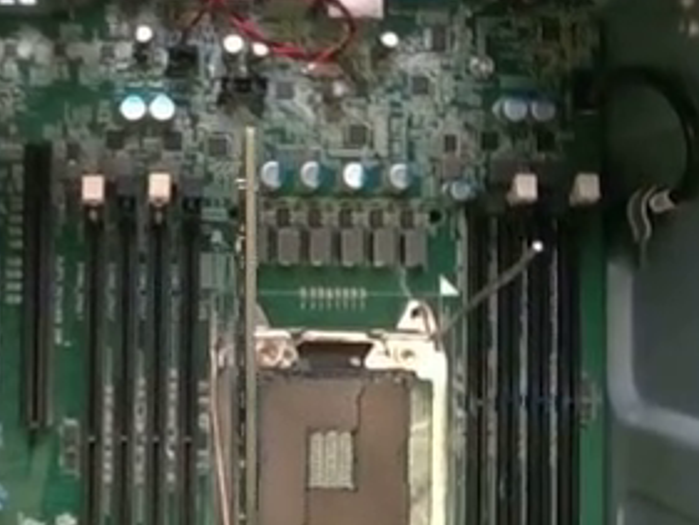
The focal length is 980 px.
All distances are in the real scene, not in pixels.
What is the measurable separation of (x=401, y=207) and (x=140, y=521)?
133mm

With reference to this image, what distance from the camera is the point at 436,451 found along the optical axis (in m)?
0.333

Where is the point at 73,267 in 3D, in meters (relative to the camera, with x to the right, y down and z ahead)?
(-0.089, 0.002, 0.309)

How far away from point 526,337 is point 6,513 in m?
0.180

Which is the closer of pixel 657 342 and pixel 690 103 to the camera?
pixel 690 103

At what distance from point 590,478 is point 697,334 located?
0.223 feet

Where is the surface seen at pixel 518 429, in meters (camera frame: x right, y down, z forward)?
(0.054, 0.054, 0.334)

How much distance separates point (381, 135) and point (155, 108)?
3.00 inches

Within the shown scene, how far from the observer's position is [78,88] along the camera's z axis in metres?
0.311

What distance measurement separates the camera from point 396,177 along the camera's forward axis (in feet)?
1.063

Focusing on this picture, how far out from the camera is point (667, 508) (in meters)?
0.313

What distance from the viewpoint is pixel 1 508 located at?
0.302m

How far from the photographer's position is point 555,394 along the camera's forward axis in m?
0.340

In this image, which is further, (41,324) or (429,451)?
(429,451)

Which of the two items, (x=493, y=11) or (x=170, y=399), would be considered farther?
(x=493, y=11)

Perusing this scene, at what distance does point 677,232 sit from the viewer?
31.2cm

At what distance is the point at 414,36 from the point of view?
0.335m
